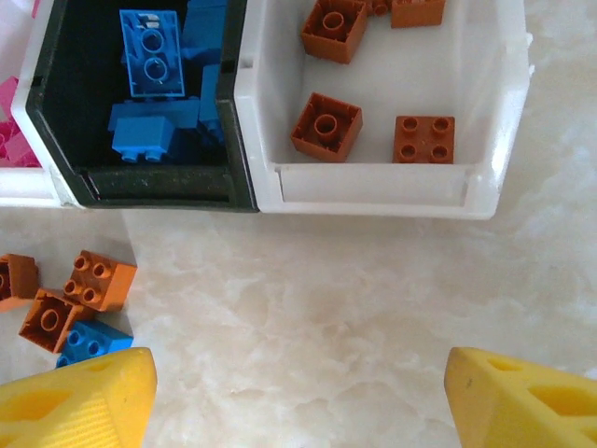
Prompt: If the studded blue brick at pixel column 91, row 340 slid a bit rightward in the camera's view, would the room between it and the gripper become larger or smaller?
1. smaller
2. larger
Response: 1.

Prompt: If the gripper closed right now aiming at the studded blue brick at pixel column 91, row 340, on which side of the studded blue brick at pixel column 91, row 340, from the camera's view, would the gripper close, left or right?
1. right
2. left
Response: 1.

